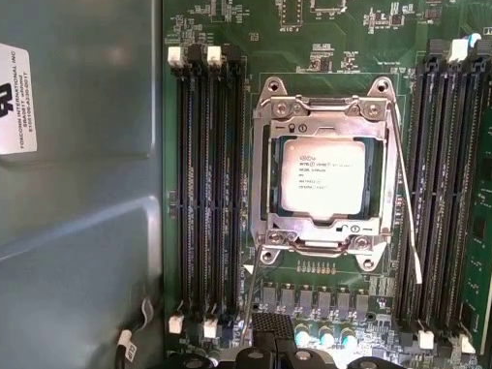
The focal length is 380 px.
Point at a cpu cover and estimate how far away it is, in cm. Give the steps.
Position in the image: (322, 121)
Opposite edges: (321, 255), (327, 97)
Size in pixels = sqrt((327 - 321)^2 + (255 - 97)^2) = 158 px
Physical size ≈ 8.3 cm
Depth = focal length * physical size / size in pixels = 380 * 8.3 / 158 = 20.0 cm
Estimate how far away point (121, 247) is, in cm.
19.0
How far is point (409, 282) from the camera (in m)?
0.21
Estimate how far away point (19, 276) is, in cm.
11.8
